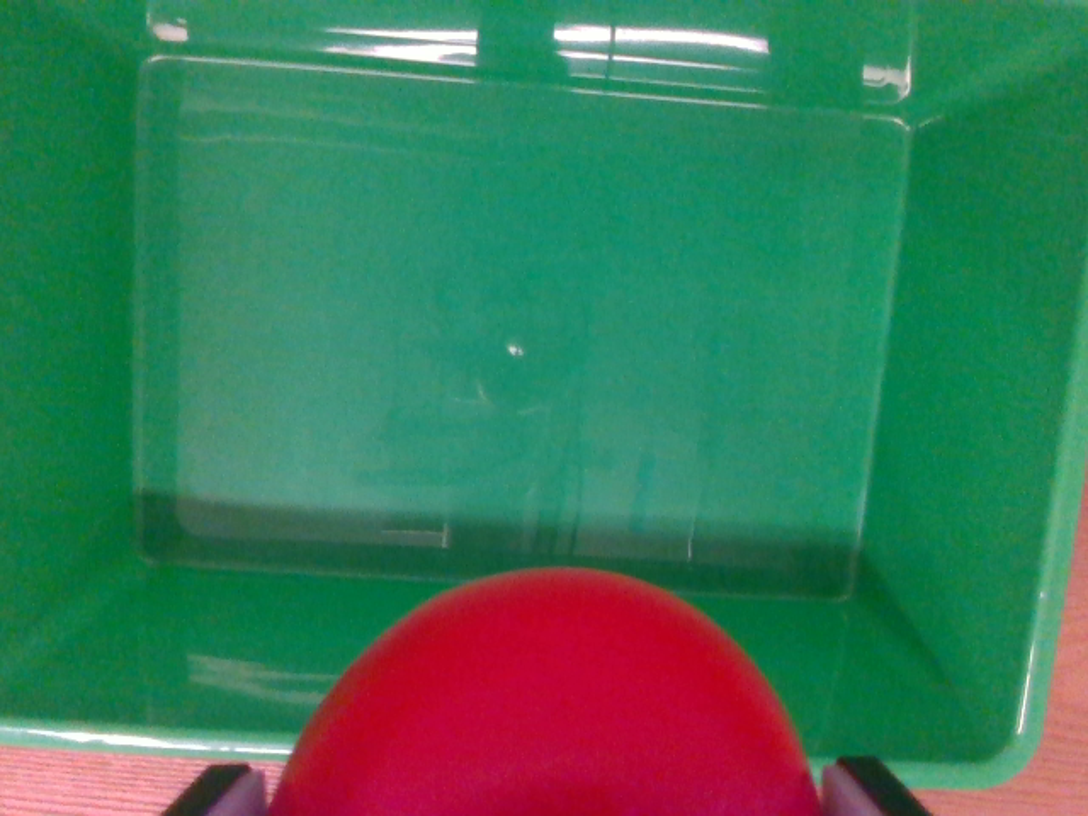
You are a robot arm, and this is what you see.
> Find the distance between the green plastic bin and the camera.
approx. 472 mm
